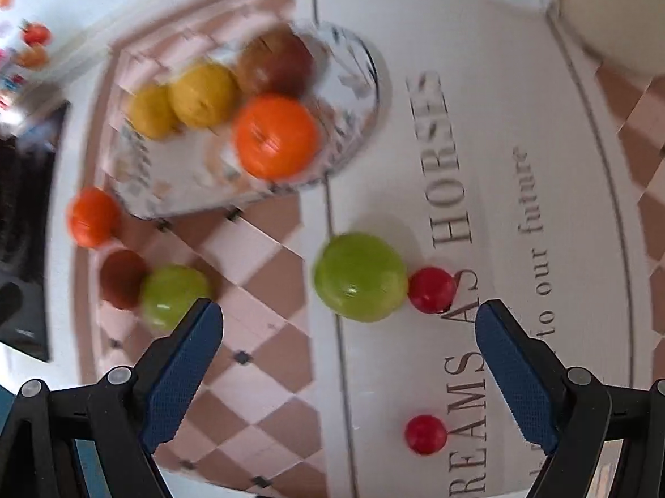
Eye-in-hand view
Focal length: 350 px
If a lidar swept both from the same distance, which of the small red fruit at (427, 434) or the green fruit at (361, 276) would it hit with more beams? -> the green fruit
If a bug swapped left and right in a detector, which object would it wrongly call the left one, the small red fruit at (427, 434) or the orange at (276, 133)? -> the small red fruit
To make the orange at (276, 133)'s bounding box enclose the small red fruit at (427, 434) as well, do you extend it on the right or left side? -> right
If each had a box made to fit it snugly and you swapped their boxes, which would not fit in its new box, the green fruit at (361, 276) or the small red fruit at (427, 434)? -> the green fruit
